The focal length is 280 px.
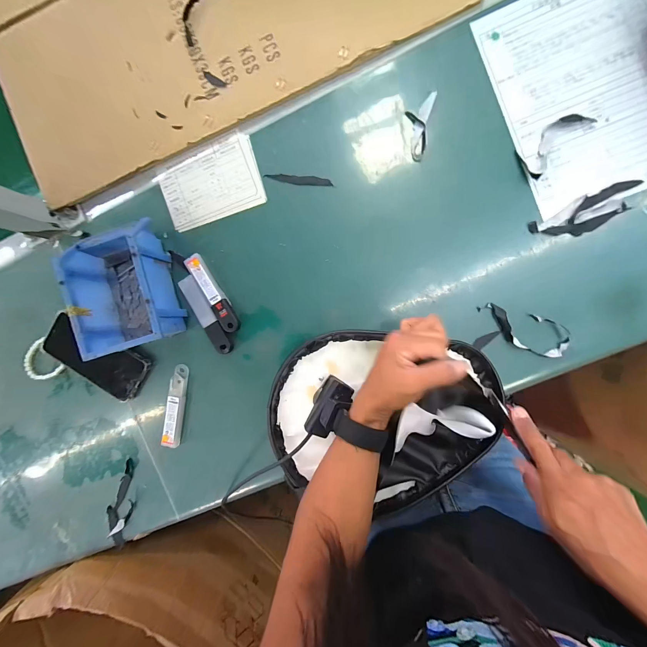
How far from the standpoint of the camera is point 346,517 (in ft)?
0.89

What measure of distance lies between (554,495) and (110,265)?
61.2 cm

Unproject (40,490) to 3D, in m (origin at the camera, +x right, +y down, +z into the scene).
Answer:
(-0.486, 0.287, 0.479)

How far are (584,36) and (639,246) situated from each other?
0.936 feet

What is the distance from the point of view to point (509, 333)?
1.235ft

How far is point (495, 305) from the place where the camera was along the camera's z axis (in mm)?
384

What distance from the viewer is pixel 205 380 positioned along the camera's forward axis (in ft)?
1.43

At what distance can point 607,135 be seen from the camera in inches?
14.51

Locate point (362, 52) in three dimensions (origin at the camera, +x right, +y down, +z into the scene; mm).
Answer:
(53, -374, 386)

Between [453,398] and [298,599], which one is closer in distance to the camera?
[298,599]

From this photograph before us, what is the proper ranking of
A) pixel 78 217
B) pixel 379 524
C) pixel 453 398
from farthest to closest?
1. pixel 78 217
2. pixel 379 524
3. pixel 453 398

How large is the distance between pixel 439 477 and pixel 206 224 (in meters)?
0.46

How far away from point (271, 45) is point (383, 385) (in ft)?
1.60

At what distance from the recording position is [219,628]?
46.0 centimetres

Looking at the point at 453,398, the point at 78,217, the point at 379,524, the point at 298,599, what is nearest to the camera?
the point at 298,599

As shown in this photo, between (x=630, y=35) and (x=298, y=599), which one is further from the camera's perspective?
(x=630, y=35)

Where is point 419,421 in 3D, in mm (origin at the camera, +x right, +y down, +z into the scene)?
(118, 121, 344)

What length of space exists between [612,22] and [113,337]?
808 mm

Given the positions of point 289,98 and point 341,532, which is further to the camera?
point 289,98

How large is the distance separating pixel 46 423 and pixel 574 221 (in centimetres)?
85.7

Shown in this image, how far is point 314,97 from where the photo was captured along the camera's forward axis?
397mm

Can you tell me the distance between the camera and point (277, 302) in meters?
0.42

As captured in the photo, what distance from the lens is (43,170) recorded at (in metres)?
0.42
